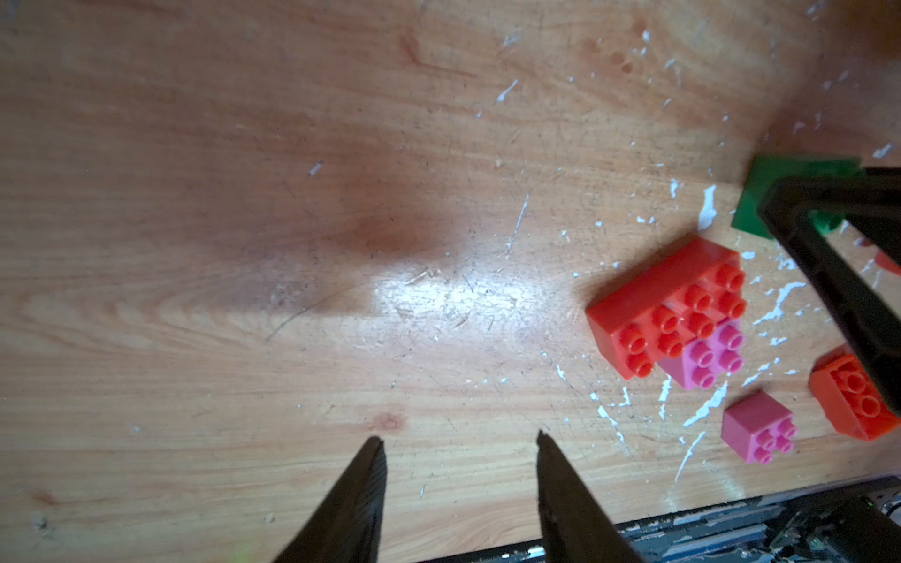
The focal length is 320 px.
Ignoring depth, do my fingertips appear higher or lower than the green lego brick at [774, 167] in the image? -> Lower.
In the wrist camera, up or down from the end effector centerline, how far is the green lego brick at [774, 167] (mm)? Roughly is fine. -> 65 millimeters up.
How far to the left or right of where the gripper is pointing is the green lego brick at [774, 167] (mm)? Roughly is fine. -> 136 millimeters to the right.
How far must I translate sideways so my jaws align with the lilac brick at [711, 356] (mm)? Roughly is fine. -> 121 millimeters to the right.
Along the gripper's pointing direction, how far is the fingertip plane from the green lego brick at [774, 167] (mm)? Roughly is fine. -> 77 millimeters.
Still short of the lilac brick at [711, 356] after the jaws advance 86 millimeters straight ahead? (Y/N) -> N.
